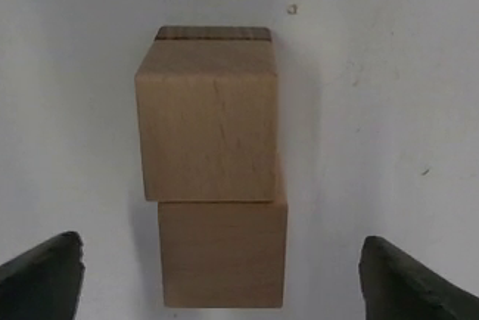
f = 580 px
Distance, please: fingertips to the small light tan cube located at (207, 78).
My estimate: 4.8 centimeters.
